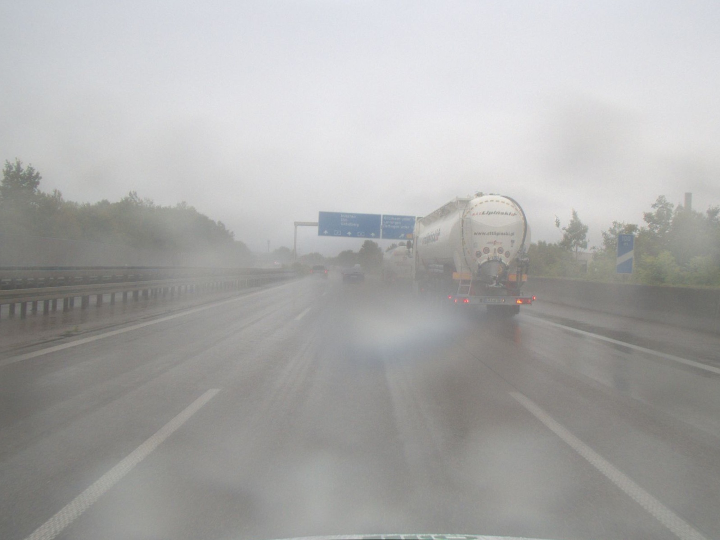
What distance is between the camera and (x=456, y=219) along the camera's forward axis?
70.0 ft

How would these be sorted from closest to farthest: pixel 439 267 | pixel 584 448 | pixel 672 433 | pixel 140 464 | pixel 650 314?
pixel 140 464 < pixel 584 448 < pixel 672 433 < pixel 439 267 < pixel 650 314

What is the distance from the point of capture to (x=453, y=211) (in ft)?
81.3

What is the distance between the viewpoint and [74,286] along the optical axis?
23.6 metres

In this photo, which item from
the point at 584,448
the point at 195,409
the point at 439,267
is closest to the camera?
the point at 584,448

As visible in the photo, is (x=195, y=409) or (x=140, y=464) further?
(x=195, y=409)

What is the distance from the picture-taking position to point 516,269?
21.3 metres

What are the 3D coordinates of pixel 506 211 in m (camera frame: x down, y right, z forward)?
(-1.61, 4.24, 20.97)

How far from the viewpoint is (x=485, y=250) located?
20998 mm

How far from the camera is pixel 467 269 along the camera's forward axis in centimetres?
2137

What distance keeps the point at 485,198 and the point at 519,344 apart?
4223 mm

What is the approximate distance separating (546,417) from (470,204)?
46.0ft

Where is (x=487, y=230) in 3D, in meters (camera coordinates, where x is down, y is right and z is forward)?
(-1.10, 3.69, 20.99)

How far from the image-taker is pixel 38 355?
1223cm

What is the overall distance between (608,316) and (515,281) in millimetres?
8947

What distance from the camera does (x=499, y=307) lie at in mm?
21047

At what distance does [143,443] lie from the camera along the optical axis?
631 centimetres

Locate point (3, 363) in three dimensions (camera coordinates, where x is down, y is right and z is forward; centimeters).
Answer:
(136, -543, 1126)

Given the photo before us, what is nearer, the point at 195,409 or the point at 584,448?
the point at 584,448

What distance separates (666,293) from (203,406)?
78.8 feet

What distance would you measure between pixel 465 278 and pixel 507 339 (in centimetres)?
209

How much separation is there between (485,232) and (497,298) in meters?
1.85
